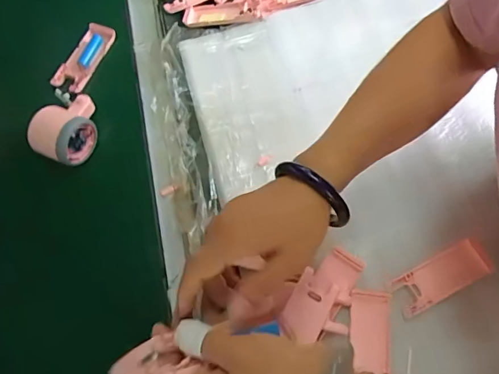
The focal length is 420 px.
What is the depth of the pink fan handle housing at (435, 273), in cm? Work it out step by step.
Edges: (403, 309), (490, 260)
Actual size ≈ 10.2 cm
Size in the image = √((490 - 403)² + (309 - 260)²) = 100 px
Depth = focal length × actual size / size in the image = 420 × 10.2 / 100 = 42.8 cm
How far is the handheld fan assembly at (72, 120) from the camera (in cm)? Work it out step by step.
Edges: (105, 26), (52, 159)
Actual size ≈ 17.8 cm
Size in the image = √((105 - 52)² + (159 - 26)²) = 143 px
Depth = focal length × actual size / size in the image = 420 × 17.8 / 143 = 52.3 cm
